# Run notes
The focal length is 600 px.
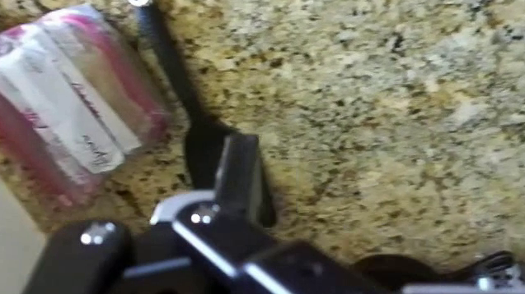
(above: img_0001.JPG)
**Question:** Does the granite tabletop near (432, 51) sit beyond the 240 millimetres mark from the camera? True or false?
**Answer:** true

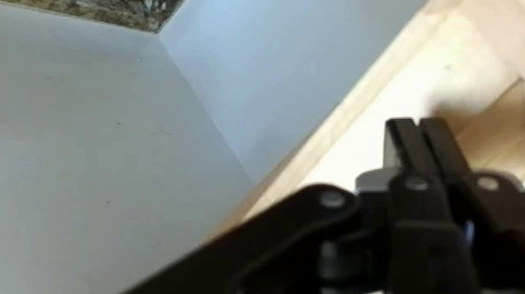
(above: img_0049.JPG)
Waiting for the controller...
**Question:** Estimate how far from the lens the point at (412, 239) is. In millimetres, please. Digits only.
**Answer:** 100

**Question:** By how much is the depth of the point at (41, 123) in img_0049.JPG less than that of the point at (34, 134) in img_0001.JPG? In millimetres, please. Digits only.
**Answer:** 95

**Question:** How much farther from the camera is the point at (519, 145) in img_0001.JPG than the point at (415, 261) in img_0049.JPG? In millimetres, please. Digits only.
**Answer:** 535

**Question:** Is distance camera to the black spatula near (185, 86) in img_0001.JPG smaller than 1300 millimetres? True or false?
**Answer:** true

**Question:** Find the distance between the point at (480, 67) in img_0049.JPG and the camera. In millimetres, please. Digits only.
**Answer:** 173

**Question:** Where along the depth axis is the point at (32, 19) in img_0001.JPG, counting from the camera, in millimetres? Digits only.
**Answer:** 640

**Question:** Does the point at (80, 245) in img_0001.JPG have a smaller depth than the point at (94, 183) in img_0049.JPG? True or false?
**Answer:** true

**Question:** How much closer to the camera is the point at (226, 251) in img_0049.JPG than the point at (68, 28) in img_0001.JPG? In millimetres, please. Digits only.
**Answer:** 485

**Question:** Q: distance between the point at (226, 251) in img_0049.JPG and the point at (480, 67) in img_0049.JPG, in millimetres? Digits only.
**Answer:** 106

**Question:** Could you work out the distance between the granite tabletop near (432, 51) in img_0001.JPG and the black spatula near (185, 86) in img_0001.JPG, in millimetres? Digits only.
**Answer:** 259

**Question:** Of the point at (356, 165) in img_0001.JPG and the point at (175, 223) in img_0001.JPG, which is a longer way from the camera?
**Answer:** point at (356, 165) in img_0001.JPG

